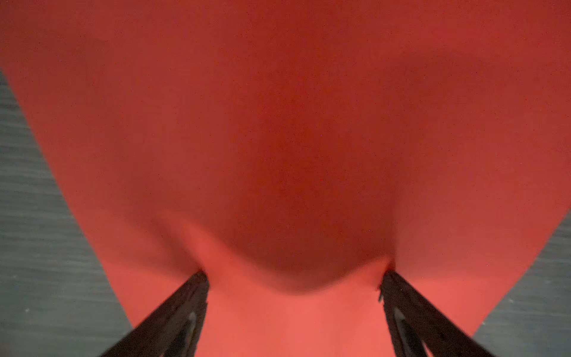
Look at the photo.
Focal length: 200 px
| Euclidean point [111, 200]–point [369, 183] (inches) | 3.7 |
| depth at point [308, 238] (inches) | 3.1 |
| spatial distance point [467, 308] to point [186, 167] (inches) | 5.7 |
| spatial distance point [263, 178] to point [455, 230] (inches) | 3.1 |
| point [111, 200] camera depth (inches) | 2.9 |
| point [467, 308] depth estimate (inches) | 3.9 |
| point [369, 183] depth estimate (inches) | 2.7 |
